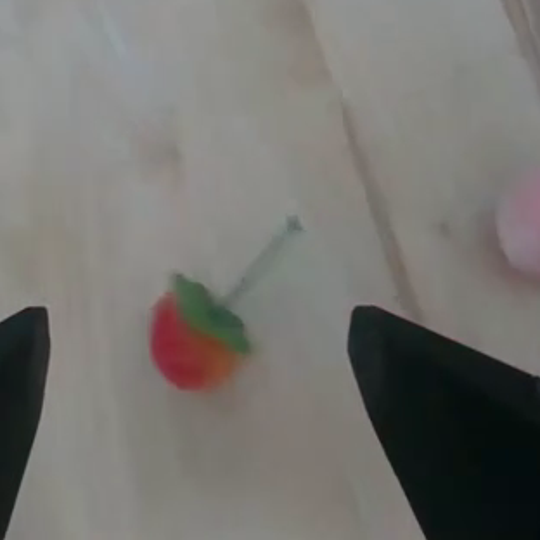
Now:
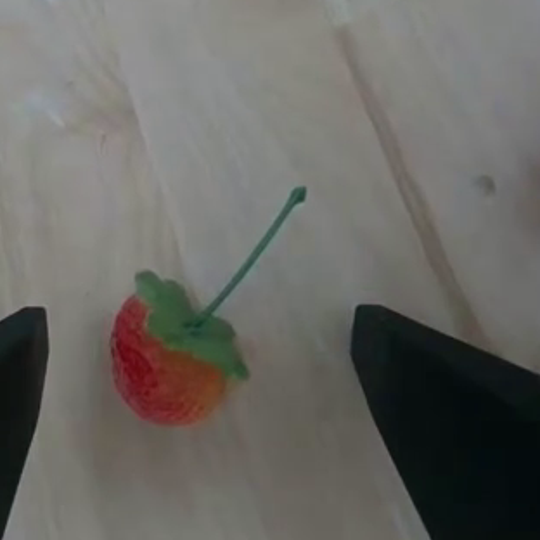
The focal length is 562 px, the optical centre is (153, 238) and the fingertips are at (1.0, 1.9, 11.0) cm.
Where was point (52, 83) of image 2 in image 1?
[121, 125]
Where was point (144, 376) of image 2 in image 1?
[172, 351]
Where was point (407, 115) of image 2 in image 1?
[388, 173]
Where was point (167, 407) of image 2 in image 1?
[188, 375]
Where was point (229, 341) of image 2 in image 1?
[239, 328]
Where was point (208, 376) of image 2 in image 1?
[222, 353]
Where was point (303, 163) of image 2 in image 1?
[306, 203]
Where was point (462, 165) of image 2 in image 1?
[426, 213]
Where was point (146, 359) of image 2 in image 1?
[174, 338]
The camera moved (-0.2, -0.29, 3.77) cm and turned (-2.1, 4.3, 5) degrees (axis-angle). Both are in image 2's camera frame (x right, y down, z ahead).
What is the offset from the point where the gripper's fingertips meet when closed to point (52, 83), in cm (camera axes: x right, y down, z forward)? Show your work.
Same point in image 1: (121, 125)
Lens distortion: small
Corrected for the turn = (121, 125) rotated by (2.1, -4.3, -5) degrees = (67, 108)
Disparity in y = 108 − 83 = 25 px
Pixels from centre = 108 − 238 = -130 px
Depth = (focal length × move down − pixels from centre × move ahead) / disparity = (562 × (-0.29) − (-130) × 3.77) / 25 = (-162.98 − (-490.1)) / 25 = 327.12 / 25 = 13.1 cm
Right of the camera = (x − centre x) × depth / focal length = (52 − 153) × 13.1 / 562 = -2.4 cm
Down from the camera = (y − centre y) × depth / focal length = (83 − 238) × 13.1 / 562 = -3.6 cm
From the fingertips = (right, down, depth) − fingertips = (-2.4, -3.6, 13.1) − (1.0, 1.9, 11.0) = (-3.4, -5.5, 2.1) cm
Would closing now pinch that exact spot? no
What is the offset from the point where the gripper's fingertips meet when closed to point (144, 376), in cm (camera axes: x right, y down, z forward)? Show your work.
Same point in image 1: (172, 351)
Lens distortion: small
Corrected for the turn = (172, 351) rotated by (2.1, -4.3, -5) degrees = (139, 329)
Disparity in y = 329 − 376 = -47 px
Pixels from centre = 329 − 238 = 91 px
Depth = (focal length × move down − pixels from centre × move ahead) / disparity = (562 × (-0.29) − 91 × 3.77) / (-47) = (-162.98 − 343.07) / (-47) = -506.05 / (-47) = 10.8 cm
Right of the camera = (x − centre x) × depth / focal length = (144 − 153) × 10.8 / 562 = -0.2 cm
Down from the camera = (y − centre y) × depth / focal length = (376 − 238) × 10.8 / 562 = 2.7 cm
From the fingertips = (right, down, depth) − fingertips = (-0.2, 2.7, 10.8) − (1.0, 1.9, 11.0) = (-1.2, 0.8, -0.2) cm
Would closing now pinch that exact spot? yes
